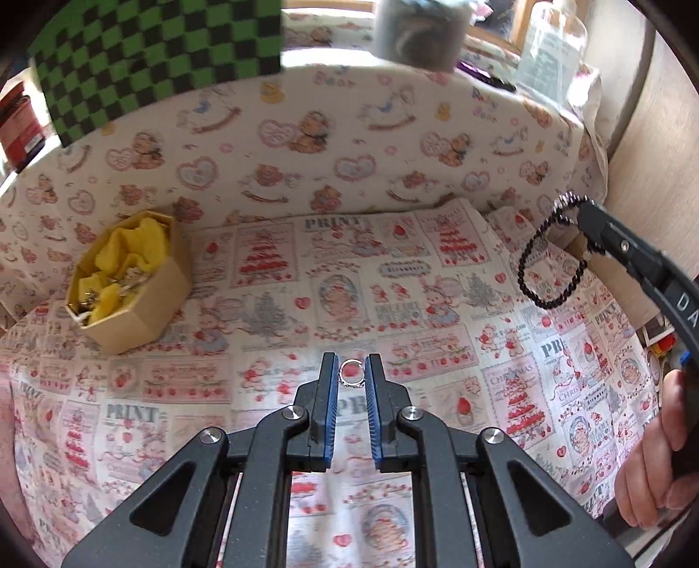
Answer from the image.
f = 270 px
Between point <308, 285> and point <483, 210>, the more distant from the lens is point <483, 210>.
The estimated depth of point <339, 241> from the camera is 23.5 centimeters.
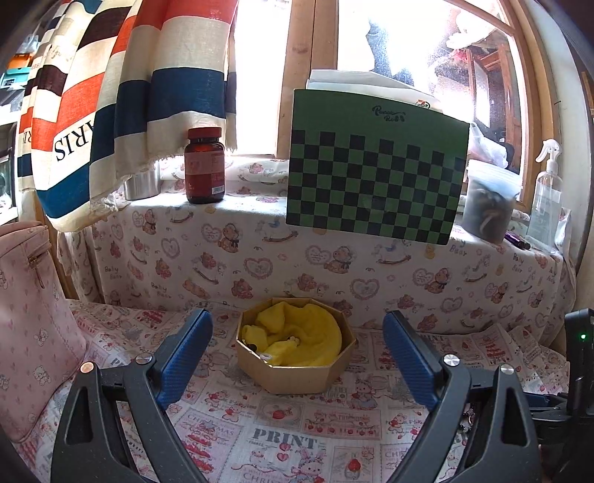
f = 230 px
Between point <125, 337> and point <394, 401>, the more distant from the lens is point <125, 337>.
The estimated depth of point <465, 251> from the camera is 22.6 centimeters.
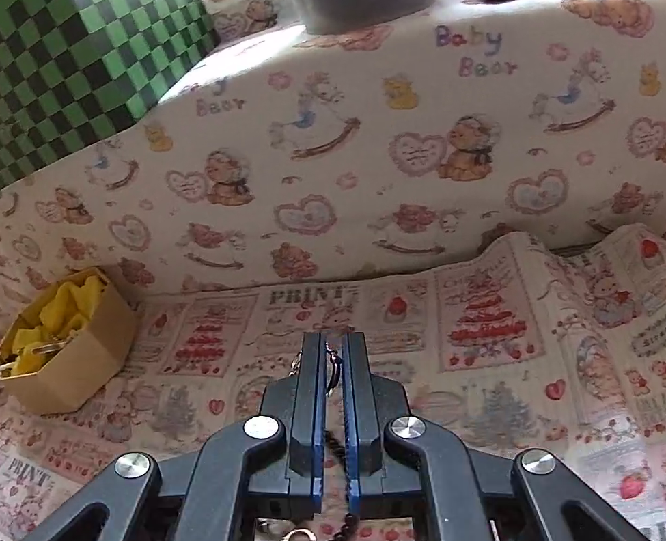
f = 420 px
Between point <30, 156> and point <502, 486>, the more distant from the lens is point <30, 156>.
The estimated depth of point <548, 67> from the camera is 15.9 centimeters.
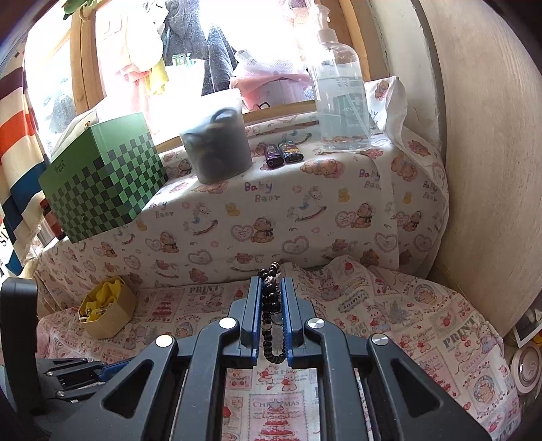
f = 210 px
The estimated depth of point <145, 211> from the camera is 24.0 centimeters.
